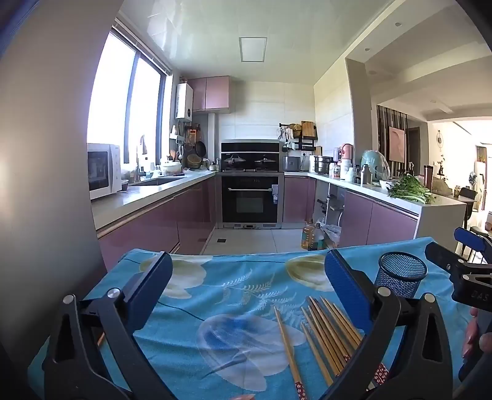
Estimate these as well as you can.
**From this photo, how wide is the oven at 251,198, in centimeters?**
Maybe 84.6 centimeters.

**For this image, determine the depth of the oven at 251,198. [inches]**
Roughly 101.1 inches from the viewpoint.

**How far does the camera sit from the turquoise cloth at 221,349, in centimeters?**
Somewhere near 18.9 centimeters.

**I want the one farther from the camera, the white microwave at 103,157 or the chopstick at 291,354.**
The white microwave sits farther back.

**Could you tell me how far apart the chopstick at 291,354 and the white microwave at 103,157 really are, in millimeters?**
It comes to 956 millimeters.

